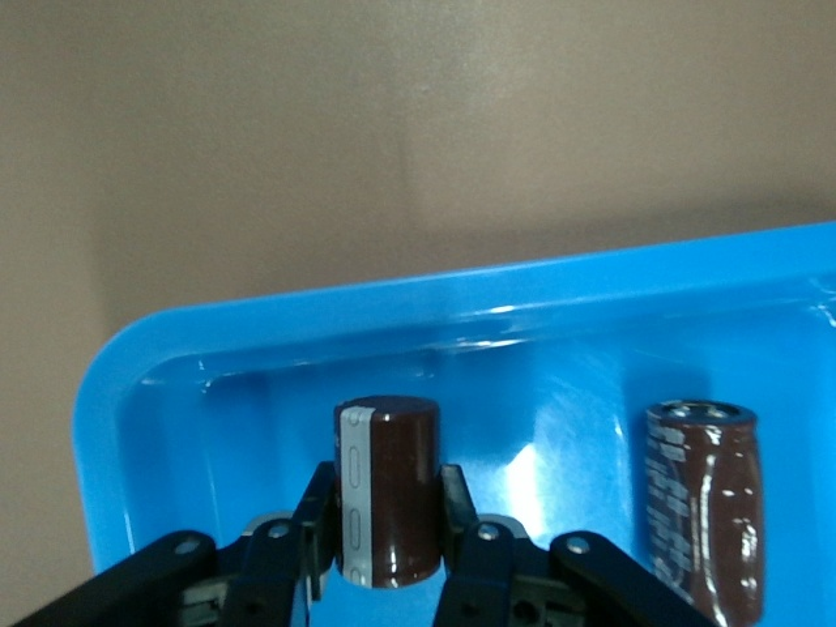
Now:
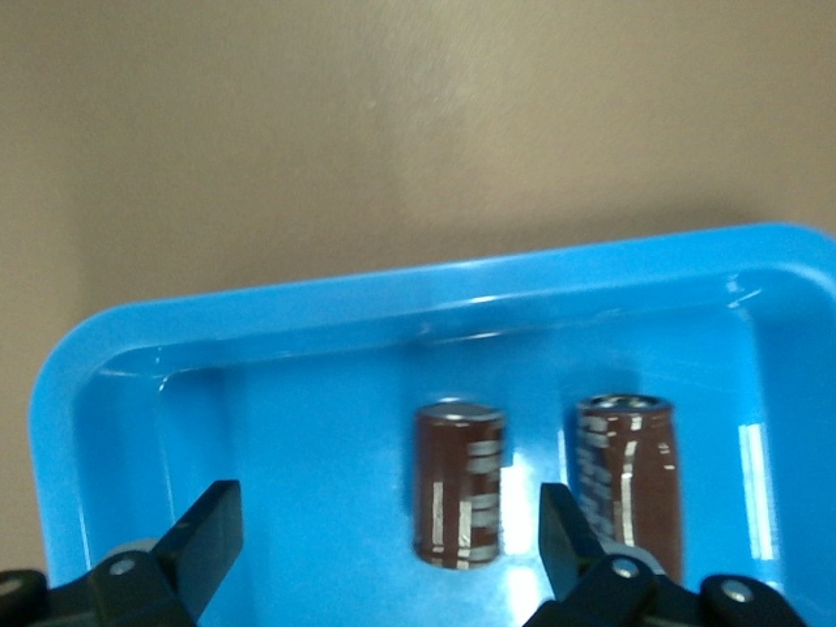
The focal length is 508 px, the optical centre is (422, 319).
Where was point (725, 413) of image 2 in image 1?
[808, 421]
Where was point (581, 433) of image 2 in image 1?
[653, 442]
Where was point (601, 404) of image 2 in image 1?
[675, 412]
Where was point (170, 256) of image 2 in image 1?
[210, 256]
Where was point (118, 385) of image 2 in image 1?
[160, 392]
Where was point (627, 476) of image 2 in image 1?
[705, 492]
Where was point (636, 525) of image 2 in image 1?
[713, 544]
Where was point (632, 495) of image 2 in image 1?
[710, 512]
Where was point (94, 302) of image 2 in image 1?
[135, 304]
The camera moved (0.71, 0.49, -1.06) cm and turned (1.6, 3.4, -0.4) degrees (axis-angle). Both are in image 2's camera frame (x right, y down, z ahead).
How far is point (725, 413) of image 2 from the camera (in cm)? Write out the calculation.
Same point in image 1: (808, 421)
Lens distortion: small
With the camera's turn undone = (808, 421) rotated by (-1.6, -3.4, 0.4) degrees = (764, 434)
Disparity in x = 764 - 725 = 39 px
Pixels from centre = 764 - 422 = 342 px
Depth = (focal length · move right - pixels from centre · move ahead) / disparity = (508 · 0.71 - 342 · (-1.06)) / 39 = (360.68 - (-362.52)) / 39 = 723.2 / 39 = 18.5 cm
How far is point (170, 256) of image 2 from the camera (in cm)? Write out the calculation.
Same point in image 1: (210, 256)
Lens distortion: small
With the camera's turn undone = (210, 256) rotated by (-1.6, -3.4, 0.4) degrees = (175, 267)
Disparity in y = 267 - 256 = 11 px
Pixels from centre = 267 - 319 = -52 px
Depth = (focal length · move down - pixels from centre · move ahead) / disparity = (508 · 0.49 - (-52) · (-1.06)) / 11 = (248.92 - 55.12) / 11 = 193.8 / 11 = 17.6 cm
